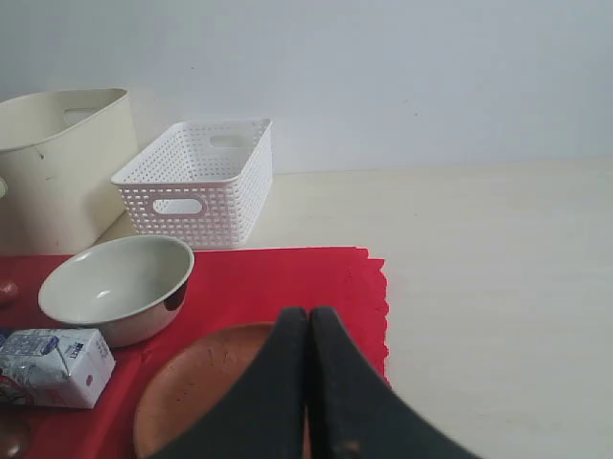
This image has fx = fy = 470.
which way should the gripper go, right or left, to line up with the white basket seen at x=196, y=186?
left
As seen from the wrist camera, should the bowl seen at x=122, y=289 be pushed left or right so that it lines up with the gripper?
right
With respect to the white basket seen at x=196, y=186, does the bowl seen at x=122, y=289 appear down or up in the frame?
down
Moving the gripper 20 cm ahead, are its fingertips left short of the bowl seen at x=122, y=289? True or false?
True
